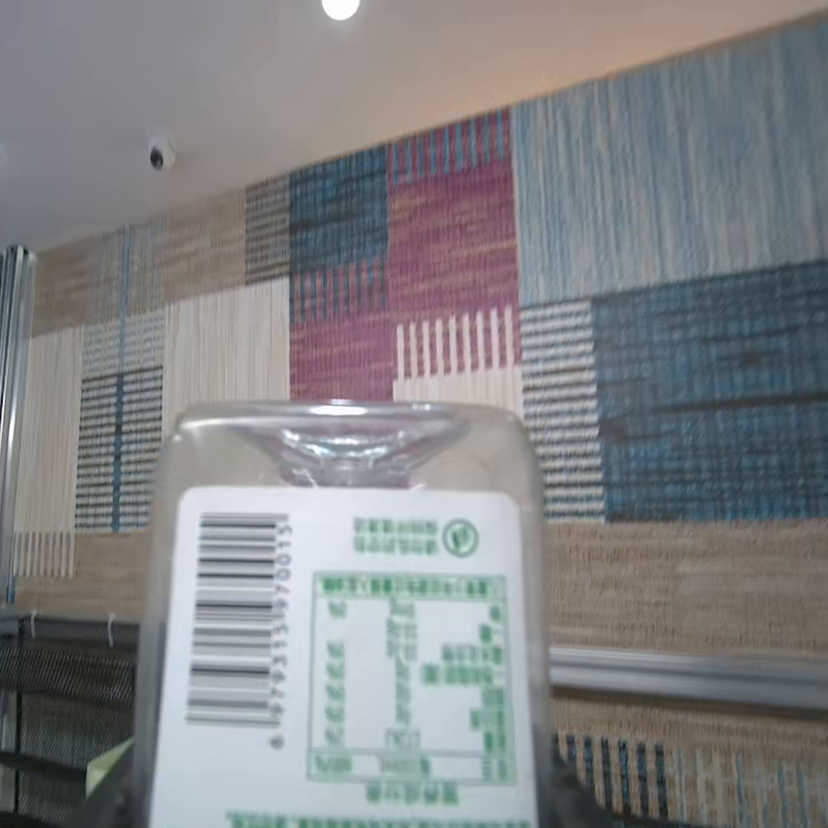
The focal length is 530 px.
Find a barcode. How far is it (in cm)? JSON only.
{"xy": [237, 659], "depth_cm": 7.4}
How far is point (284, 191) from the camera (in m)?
0.683
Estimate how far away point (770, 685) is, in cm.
43.1
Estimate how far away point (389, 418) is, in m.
0.083
